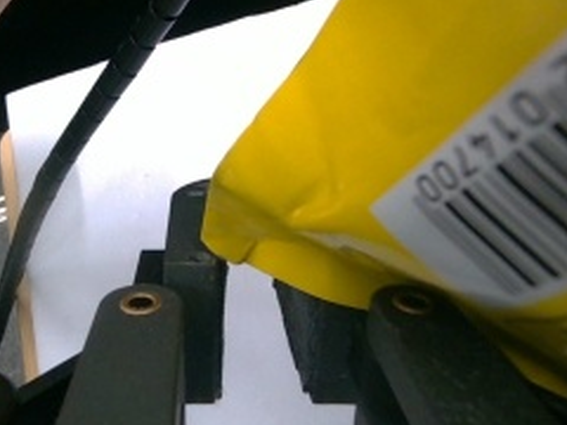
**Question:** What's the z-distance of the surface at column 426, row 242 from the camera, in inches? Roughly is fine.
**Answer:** 3in from the camera.

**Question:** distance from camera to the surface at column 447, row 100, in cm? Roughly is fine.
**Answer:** 6cm, roughly.

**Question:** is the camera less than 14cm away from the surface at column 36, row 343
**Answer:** no

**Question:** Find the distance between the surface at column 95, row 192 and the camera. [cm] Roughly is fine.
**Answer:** The depth is 27cm.

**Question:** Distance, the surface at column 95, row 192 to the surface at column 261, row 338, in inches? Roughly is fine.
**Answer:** That's roughly 5in.

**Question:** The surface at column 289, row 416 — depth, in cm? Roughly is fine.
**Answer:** The camera is 20cm from the surface at column 289, row 416.

